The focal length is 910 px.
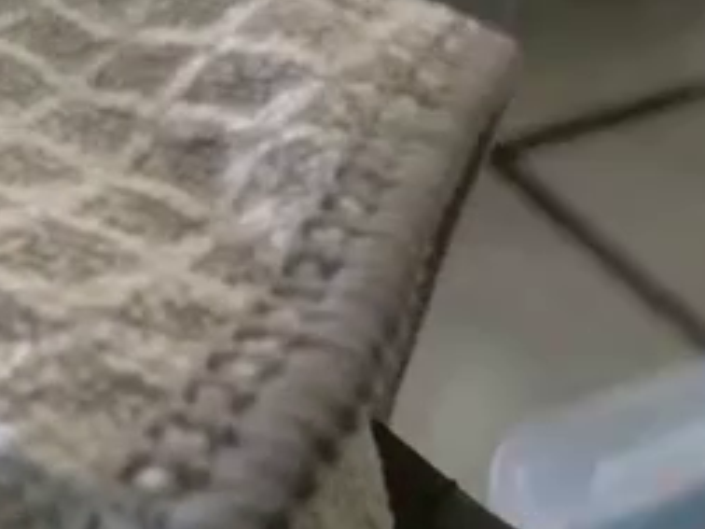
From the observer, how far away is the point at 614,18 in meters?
2.908

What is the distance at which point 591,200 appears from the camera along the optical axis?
2.275 meters

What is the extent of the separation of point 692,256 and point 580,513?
5.961 feet

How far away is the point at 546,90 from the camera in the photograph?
2598 mm

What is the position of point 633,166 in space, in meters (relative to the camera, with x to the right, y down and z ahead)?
(0.666, -0.239, 2.385)

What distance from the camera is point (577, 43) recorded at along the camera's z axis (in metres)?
2.791

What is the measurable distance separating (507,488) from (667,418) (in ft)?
0.297

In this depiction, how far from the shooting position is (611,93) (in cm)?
259.2

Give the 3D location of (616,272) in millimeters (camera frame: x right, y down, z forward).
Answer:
(551, 18, 2094)

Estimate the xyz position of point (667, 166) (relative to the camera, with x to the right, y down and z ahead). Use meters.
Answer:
(0.744, -0.238, 2.389)

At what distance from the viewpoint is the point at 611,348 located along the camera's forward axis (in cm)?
192.8

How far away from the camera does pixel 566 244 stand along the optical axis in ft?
7.056

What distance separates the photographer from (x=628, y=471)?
1.476 ft

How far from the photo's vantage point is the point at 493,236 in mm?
2164

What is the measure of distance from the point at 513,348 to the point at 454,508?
1.870 meters
